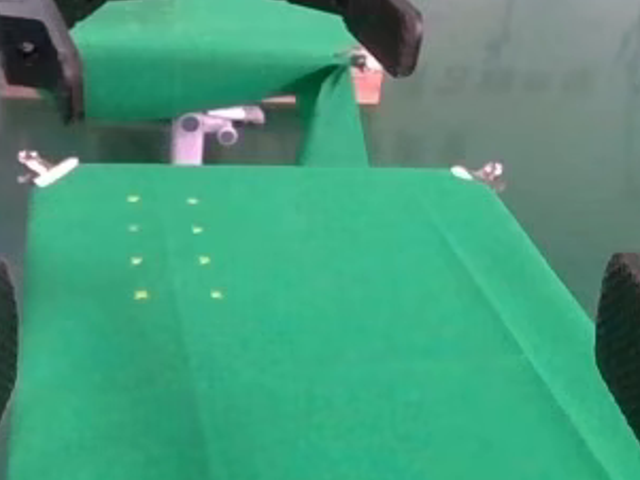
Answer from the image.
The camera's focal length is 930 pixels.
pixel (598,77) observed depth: 280.7 cm
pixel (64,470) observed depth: 68.4 cm
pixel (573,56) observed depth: 293.6 cm
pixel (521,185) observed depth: 225.9 cm
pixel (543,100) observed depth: 265.2 cm
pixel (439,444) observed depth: 75.2 cm
